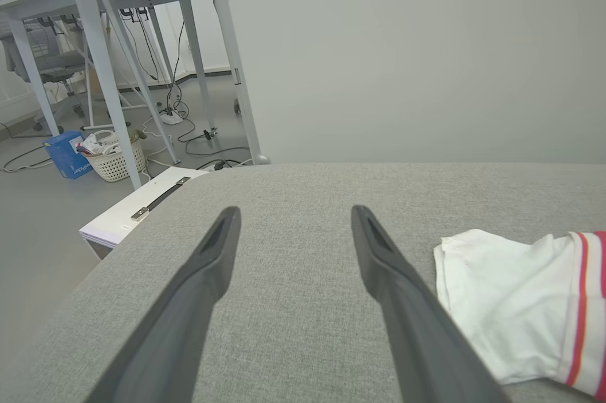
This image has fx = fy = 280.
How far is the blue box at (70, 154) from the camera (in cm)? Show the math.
Actual span: about 21.4 cm
Edges: (60, 134), (80, 175)
Apparent span = sqrt((80 - 60)^2 + (175 - 134)^2) = 46 px
Distance from the camera = focal length * actual span / apparent span = 280 * 21.4 / 46 = 130.3 cm
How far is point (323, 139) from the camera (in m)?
0.631
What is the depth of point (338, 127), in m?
0.603
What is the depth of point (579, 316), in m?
0.161
